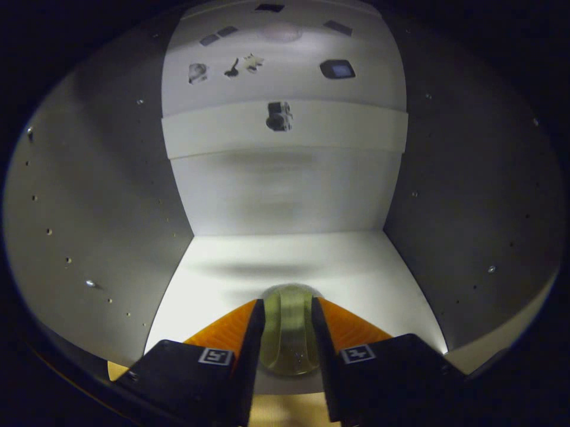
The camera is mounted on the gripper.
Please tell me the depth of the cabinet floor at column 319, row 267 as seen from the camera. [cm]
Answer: Approximately 24.2 centimeters.
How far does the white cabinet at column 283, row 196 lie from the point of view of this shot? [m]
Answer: Approximately 0.273 meters.
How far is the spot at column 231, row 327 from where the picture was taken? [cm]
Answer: Approximately 9.3 centimeters.
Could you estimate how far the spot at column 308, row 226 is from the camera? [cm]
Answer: Approximately 30.7 centimeters.
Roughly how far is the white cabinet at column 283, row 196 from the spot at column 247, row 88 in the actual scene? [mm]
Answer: Approximately 175 millimeters.
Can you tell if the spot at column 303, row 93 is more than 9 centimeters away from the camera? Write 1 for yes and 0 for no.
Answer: 1
